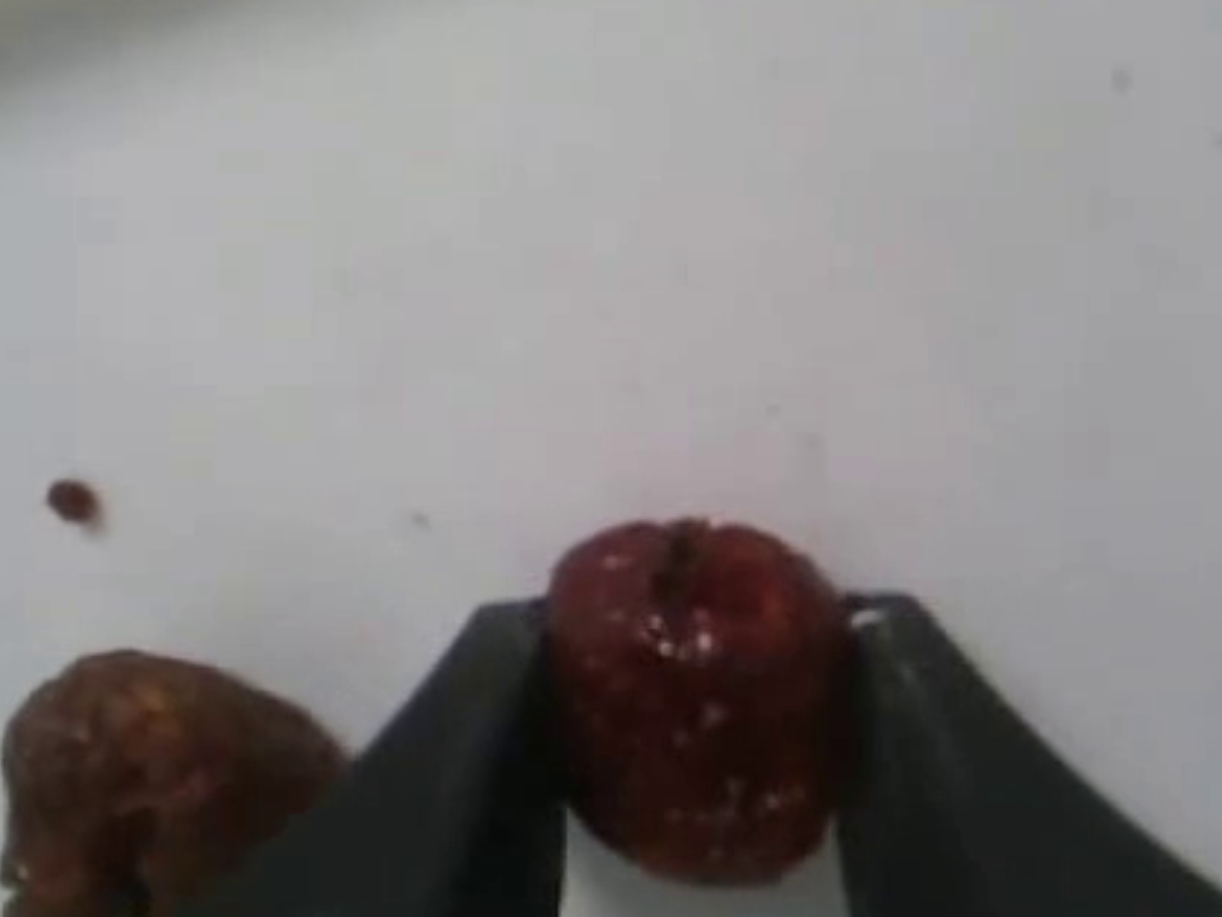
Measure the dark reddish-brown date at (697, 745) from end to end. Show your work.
Physical size: about 2.7 cm
Edges: (697, 521), (697, 883)
Size in pixels = 883 - 521 = 362 px
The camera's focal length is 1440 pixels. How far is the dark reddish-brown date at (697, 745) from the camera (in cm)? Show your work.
Distance from the camera = focal length * physical size / size in pixels = 1440 * 2.7 / 362 = 10.7 cm
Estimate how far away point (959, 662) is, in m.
0.10
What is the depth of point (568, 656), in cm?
10.8
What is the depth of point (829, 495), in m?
0.12
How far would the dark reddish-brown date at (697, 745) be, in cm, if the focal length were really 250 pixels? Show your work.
Distance from the camera = focal length * physical size / size in pixels = 250 * 2.7 / 362 = 1.9 cm
